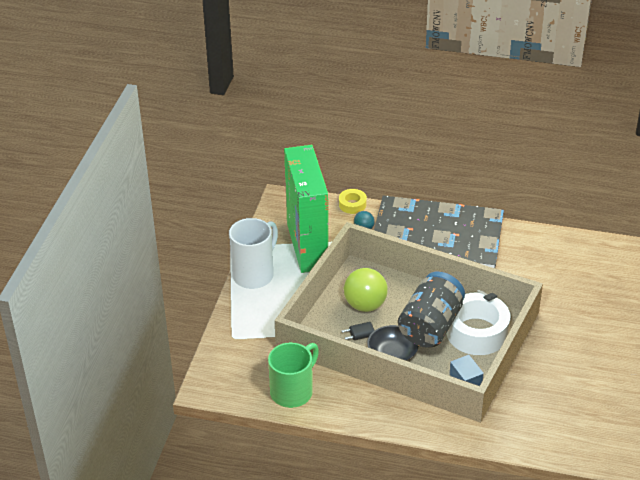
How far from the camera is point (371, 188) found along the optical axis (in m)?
4.045

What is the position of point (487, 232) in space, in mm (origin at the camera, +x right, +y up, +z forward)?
(332, 15, 2624)

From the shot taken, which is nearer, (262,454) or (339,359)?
(339,359)

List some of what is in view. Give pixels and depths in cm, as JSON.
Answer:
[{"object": "bowl", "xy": [392, 342], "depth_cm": 242.0}]

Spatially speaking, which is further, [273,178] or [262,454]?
[273,178]

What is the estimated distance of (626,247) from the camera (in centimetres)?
261.9

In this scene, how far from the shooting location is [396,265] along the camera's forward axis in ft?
8.410

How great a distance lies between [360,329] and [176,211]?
1648mm

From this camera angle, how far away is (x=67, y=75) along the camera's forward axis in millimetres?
4519

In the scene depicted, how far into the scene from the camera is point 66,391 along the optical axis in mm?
2568

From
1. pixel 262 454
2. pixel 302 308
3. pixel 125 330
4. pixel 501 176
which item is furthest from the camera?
pixel 501 176

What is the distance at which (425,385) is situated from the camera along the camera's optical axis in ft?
7.512

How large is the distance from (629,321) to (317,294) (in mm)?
584

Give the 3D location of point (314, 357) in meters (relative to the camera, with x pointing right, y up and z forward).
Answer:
(-0.010, -0.209, 2.354)

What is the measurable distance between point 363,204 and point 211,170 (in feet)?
4.884

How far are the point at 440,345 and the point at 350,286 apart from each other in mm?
197

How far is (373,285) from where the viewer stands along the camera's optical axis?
2433 millimetres

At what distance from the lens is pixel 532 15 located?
4.429 meters
